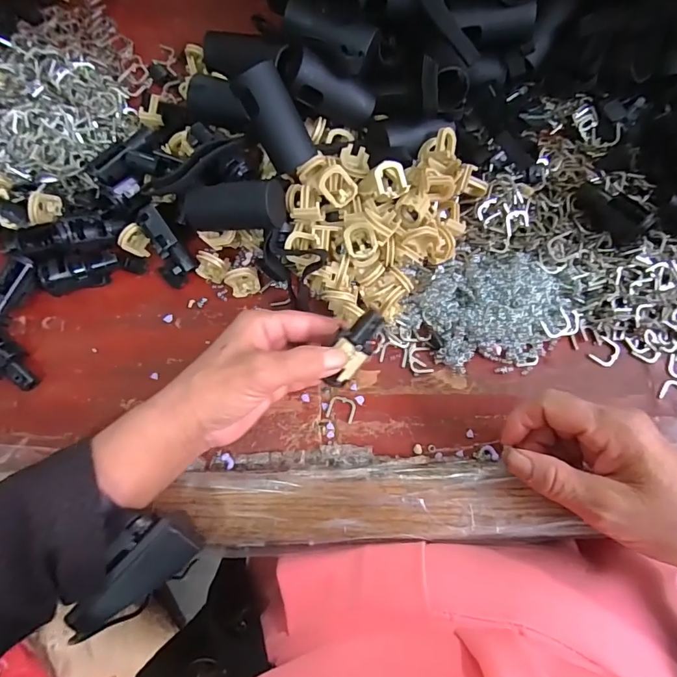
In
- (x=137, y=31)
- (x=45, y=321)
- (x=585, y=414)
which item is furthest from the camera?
(x=137, y=31)

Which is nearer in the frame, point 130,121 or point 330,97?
point 330,97

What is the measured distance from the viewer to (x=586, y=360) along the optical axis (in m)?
0.31

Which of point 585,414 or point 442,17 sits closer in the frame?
point 585,414

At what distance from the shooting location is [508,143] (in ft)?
1.04

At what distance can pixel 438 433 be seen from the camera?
29.9 cm

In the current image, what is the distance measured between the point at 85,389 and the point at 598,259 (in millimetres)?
377

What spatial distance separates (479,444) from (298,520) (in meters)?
0.13

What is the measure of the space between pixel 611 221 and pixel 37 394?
425mm

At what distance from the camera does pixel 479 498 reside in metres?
0.27

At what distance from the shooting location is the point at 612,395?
0.30m

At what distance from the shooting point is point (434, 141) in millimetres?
312

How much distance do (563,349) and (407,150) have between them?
17.9 cm

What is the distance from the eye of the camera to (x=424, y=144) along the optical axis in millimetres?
314

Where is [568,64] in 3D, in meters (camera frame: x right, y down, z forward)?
(0.180, -0.215, 0.341)

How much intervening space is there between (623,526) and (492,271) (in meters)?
0.17

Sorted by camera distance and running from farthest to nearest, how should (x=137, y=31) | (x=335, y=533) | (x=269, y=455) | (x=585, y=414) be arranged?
(x=137, y=31) → (x=269, y=455) → (x=335, y=533) → (x=585, y=414)

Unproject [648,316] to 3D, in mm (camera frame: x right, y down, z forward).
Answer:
(217, -16, 304)

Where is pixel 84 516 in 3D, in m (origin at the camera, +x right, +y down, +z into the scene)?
(-0.120, 0.084, 0.207)

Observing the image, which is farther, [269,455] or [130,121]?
[130,121]

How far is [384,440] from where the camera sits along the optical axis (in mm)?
299

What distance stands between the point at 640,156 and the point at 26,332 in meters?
0.48

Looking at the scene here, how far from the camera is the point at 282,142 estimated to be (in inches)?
10.99
